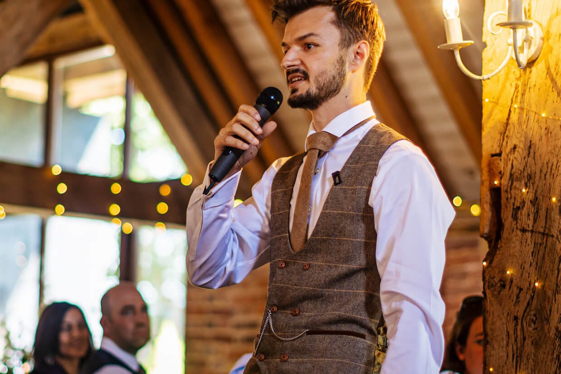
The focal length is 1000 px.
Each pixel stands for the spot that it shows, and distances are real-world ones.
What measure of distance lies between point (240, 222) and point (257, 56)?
4027mm

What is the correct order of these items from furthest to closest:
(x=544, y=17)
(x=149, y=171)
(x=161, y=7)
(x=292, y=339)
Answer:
(x=149, y=171) → (x=161, y=7) → (x=544, y=17) → (x=292, y=339)

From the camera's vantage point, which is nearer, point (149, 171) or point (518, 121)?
point (518, 121)

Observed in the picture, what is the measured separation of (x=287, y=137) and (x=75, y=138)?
247 cm

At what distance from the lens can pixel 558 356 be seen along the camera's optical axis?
2161mm

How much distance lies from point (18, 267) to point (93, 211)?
2558 millimetres

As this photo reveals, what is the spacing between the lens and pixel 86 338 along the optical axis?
4.78m

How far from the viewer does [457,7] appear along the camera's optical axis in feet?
8.39

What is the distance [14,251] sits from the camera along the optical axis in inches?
334

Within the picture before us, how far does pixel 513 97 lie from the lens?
2339 mm

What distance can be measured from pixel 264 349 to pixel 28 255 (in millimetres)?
6710

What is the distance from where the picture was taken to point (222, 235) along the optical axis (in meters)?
2.14

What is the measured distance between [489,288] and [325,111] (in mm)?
586

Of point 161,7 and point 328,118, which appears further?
point 161,7

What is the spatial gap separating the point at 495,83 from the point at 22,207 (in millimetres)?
4053

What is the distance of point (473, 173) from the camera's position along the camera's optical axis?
5799mm

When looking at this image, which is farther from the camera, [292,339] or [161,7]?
[161,7]

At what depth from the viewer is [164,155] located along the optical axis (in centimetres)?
746

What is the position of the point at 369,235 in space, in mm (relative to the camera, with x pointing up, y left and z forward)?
(-95, -173, 1955)

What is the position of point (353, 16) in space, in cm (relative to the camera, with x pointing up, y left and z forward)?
(35, -15, 210)

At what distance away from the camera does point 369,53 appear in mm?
2127

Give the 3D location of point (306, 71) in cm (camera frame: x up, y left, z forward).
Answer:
(24, -5, 207)

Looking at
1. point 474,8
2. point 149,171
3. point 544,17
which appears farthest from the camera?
point 149,171
